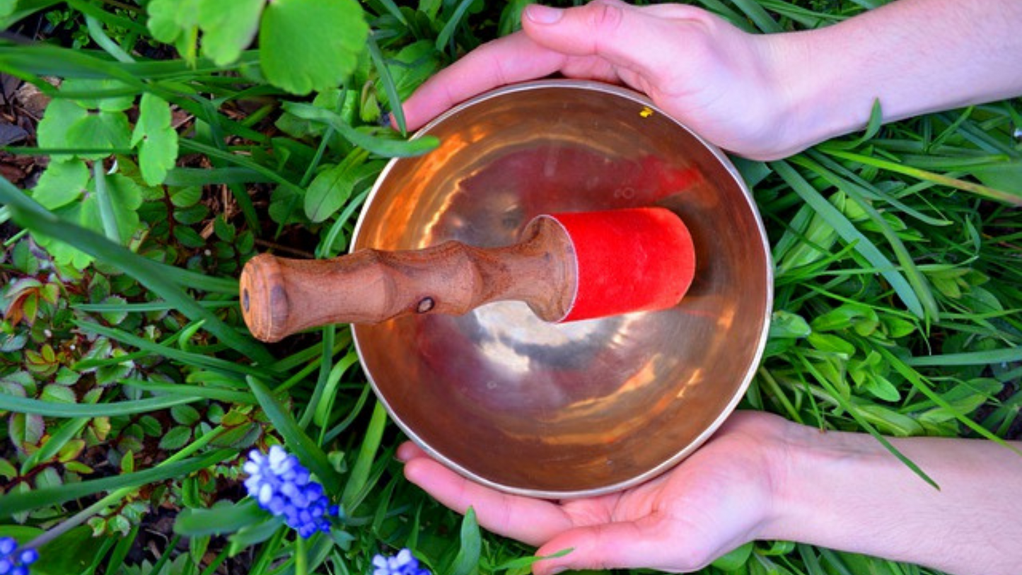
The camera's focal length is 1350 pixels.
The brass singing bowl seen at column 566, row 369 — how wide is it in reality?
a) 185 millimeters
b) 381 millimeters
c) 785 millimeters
a
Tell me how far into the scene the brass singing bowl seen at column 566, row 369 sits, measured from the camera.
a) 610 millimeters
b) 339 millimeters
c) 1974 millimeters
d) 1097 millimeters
a
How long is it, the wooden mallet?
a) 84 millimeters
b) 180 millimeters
b
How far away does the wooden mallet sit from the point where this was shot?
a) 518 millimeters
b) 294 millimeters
a
